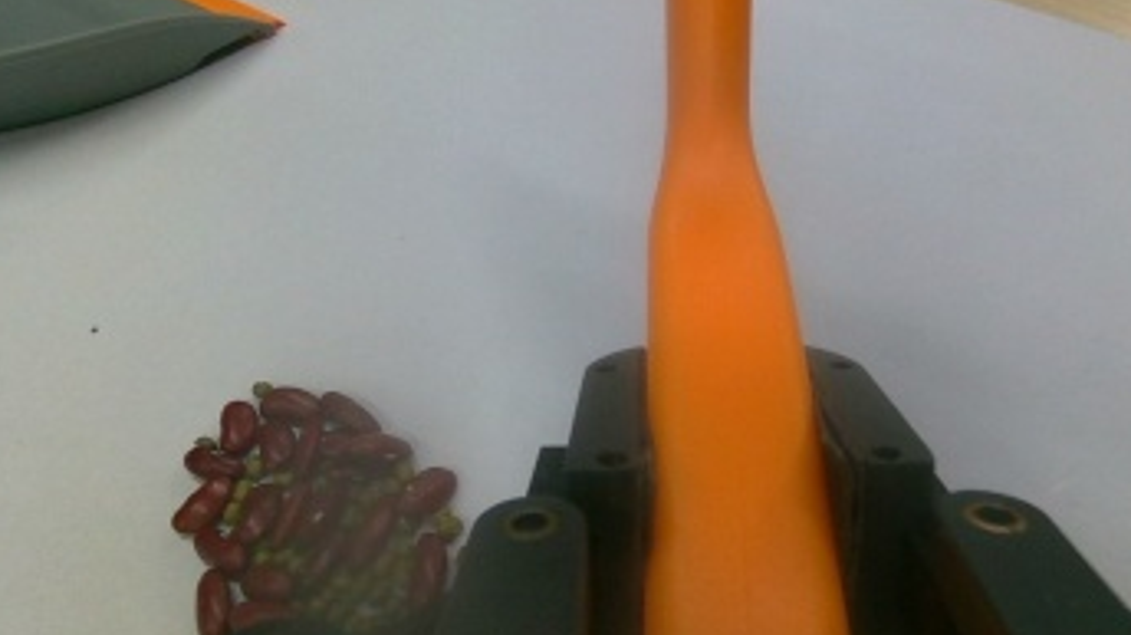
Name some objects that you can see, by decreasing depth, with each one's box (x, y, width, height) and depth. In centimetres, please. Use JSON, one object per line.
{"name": "dark red bean", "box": [260, 388, 59, 36], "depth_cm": 17.2}
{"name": "dark red bean", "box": [319, 392, 62, 42], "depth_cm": 17.2}
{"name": "dark red bean", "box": [220, 401, 40, 56], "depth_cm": 17.0}
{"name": "dark red bean", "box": [293, 418, 29, 59], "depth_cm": 16.7}
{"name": "dark red bean", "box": [256, 421, 40, 53], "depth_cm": 16.6}
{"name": "dark red bean", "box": [345, 431, 69, 33], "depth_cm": 16.5}
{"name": "dark red bean", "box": [184, 444, 63, 36], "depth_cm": 16.4}
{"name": "dark red bean", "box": [398, 467, 59, 53], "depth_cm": 15.9}
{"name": "dark red bean", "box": [270, 480, 42, 69], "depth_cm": 15.8}
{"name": "dark red bean", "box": [171, 477, 62, 56], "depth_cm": 15.8}
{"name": "dark red bean", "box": [230, 484, 53, 62], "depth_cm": 15.6}
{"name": "dark red bean", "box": [342, 497, 56, 72], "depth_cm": 15.3}
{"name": "dark red bean", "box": [194, 526, 53, 50], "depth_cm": 15.1}
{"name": "dark red bean", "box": [408, 533, 42, 76], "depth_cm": 14.8}
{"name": "dark red bean", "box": [240, 566, 56, 36], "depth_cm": 14.7}
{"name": "dark red bean", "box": [227, 602, 66, 30], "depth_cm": 14.3}

